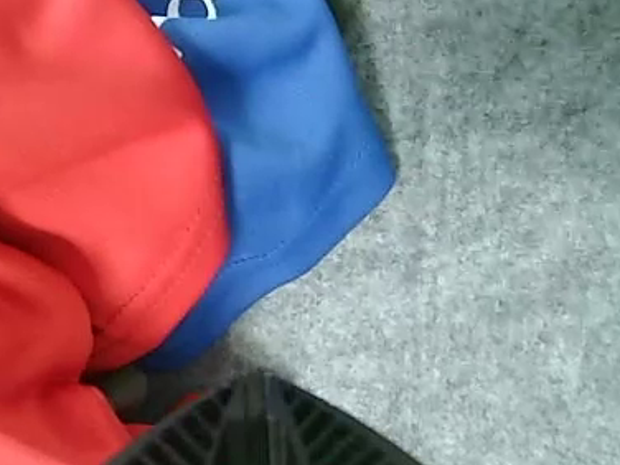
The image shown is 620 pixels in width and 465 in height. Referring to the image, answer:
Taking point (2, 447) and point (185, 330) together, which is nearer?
point (2, 447)

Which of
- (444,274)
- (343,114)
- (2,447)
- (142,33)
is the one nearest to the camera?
(2,447)

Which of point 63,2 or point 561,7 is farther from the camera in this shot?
point 561,7

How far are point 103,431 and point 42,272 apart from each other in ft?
0.134

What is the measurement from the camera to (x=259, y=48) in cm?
19.3

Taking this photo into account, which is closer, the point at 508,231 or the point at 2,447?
the point at 2,447

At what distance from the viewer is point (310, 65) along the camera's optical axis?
199 mm

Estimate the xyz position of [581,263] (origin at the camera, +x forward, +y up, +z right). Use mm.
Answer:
(221, -9, 80)

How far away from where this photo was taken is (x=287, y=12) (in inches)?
7.69

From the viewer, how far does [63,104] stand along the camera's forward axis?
0.161 meters

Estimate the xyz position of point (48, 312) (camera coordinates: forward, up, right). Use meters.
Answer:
(0.175, -0.019, -0.062)

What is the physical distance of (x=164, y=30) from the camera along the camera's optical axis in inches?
7.16

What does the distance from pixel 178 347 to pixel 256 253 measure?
4.0 cm

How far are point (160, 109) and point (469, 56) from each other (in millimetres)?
92

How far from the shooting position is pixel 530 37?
0.693 ft

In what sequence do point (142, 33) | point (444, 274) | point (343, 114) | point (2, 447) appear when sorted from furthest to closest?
point (444, 274)
point (343, 114)
point (142, 33)
point (2, 447)

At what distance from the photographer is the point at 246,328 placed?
0.781 feet

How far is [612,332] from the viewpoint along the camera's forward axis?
0.733 feet

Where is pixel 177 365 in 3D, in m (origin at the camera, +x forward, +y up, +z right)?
(0.234, -0.042, -0.042)

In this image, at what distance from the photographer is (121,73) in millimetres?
170

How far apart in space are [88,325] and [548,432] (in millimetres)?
143

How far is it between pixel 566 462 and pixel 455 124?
0.365 ft

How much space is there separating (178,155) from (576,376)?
0.453ft
